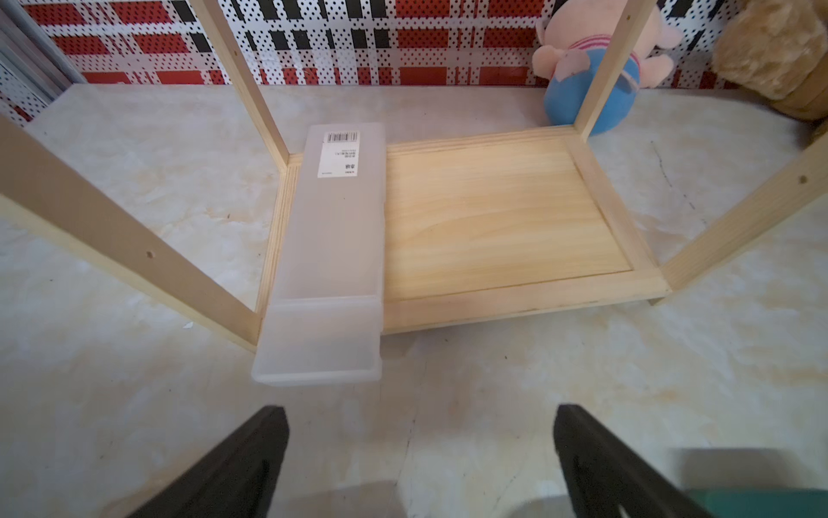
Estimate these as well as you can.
**Question:** As the gripper's camera sees it, which way, up or down, to aim at the white barcode label at (340,143)?
**Answer:** up

